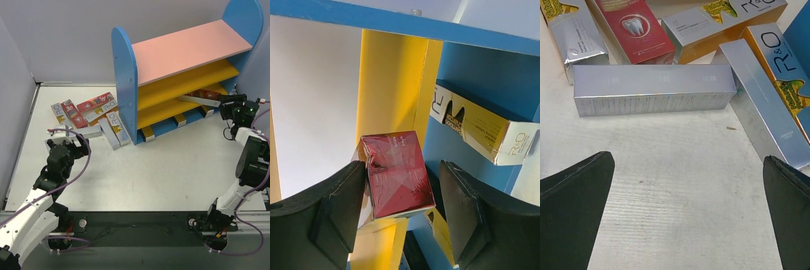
Prompt: Is the silver box at pixel (654, 90) left or right of the gripper, and by how much in centimetres? Just the number. Use signs: + is right.
Response: -4.0

Prompt: How far forward of the tool tip is the silver box at pixel (654, 90), along the tool axis in centimetres? Just the number.
Response: 12.8

